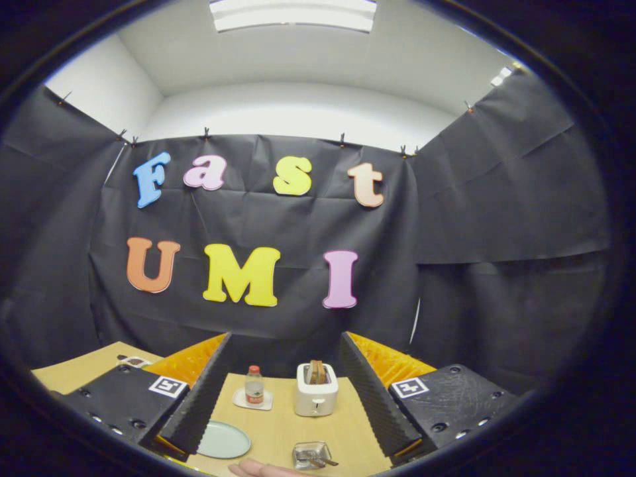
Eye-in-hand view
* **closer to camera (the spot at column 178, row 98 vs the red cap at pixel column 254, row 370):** red cap at pixel column 254, row 370
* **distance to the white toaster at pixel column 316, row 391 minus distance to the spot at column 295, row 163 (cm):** -68
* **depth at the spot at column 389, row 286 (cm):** 97
